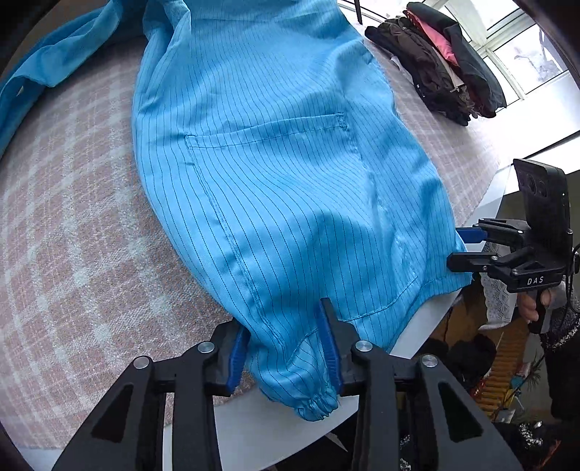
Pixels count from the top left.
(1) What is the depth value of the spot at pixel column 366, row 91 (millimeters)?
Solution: It's 176 millimeters away.
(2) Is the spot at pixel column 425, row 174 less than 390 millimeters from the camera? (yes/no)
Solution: yes
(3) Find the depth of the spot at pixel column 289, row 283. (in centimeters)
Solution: Maybe 10.2 centimeters.
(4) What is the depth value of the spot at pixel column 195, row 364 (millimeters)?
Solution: The spot at pixel column 195, row 364 sits about 60 millimeters away.
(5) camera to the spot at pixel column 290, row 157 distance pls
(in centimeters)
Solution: I'd say 14.1 centimeters.
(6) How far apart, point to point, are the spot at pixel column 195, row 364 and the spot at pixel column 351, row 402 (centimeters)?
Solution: Straight line: 14.0 centimeters.
